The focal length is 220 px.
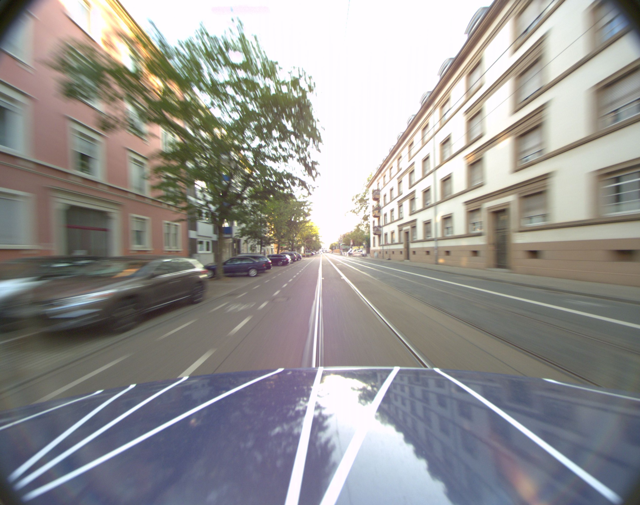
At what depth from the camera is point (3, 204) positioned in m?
7.72

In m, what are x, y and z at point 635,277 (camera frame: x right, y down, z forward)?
(10.45, 0.76, 7.47)

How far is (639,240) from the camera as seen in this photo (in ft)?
24.1

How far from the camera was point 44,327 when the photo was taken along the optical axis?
155 inches

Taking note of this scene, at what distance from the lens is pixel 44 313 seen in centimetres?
379

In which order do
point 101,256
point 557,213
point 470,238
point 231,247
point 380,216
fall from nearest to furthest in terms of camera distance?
point 557,213 < point 101,256 < point 470,238 < point 231,247 < point 380,216

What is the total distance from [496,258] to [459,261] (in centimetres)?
325

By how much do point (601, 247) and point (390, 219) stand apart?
26.4 metres

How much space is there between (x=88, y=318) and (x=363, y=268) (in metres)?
18.5

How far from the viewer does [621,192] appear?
9.64 meters

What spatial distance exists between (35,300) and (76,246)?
11.0 m

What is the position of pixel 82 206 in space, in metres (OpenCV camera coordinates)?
(-10.74, -2.21, 10.12)

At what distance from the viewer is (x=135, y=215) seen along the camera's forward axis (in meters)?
13.0

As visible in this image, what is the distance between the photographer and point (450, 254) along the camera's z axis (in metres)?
18.7

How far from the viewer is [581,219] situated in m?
8.93

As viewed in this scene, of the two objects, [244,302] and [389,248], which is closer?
[244,302]

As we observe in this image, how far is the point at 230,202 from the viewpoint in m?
13.0

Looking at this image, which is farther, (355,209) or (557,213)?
(355,209)

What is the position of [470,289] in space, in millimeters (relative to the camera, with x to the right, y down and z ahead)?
(6185, 1421, 9279)

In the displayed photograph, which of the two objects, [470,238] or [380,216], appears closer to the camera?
[470,238]

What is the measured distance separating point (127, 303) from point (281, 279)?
387 inches

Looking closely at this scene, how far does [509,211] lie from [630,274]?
569 centimetres

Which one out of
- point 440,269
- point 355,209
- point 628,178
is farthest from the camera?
point 355,209
